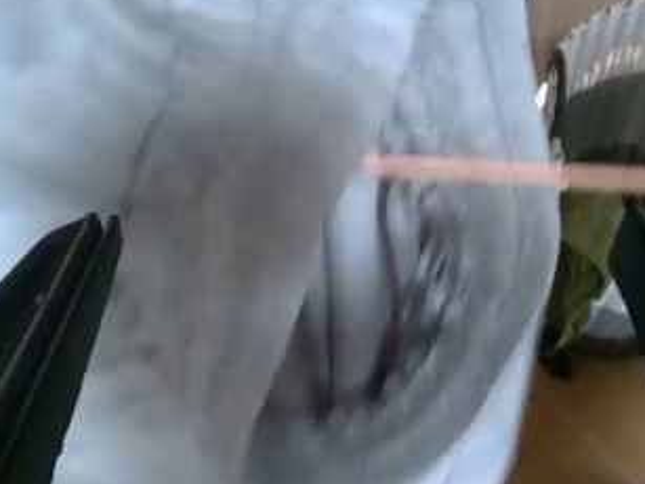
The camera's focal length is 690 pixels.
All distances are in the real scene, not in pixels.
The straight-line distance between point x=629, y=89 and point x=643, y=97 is 3.5 cm.
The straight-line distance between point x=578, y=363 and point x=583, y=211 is 47.9 cm.
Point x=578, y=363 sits 120.2 cm from the camera.
